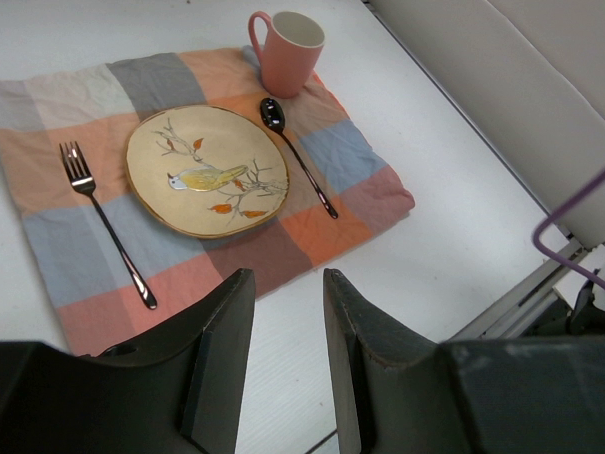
Query: What's the range from the camera to the plate at (207, 169)?
A. 0.260 metres B. 0.494 metres
Result: B
Query: The point at (251, 306) — depth?
A. 0.243 metres B. 0.147 metres C. 0.089 metres
Result: B
Query: Quick check: how far is the point at (511, 142) from the plate at (207, 169)?
A. 1.066 metres B. 0.605 metres C. 0.343 metres
Result: B
Query: Report the depth value at the point at (253, 265).
A. 0.453 metres B. 0.044 metres C. 0.209 metres D. 0.096 metres
Result: A
